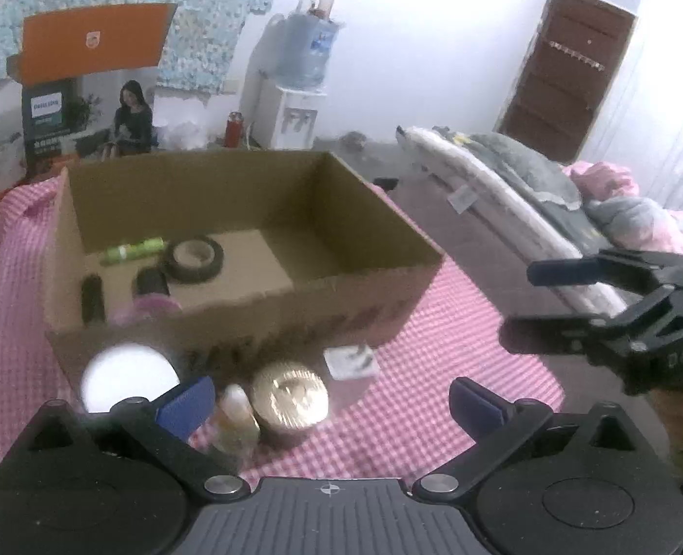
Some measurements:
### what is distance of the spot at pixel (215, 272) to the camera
345 mm

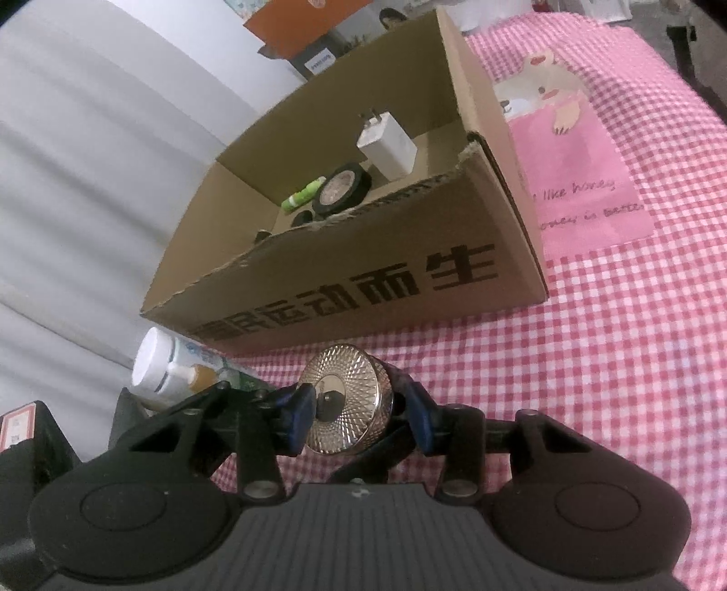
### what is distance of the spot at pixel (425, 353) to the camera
199 mm

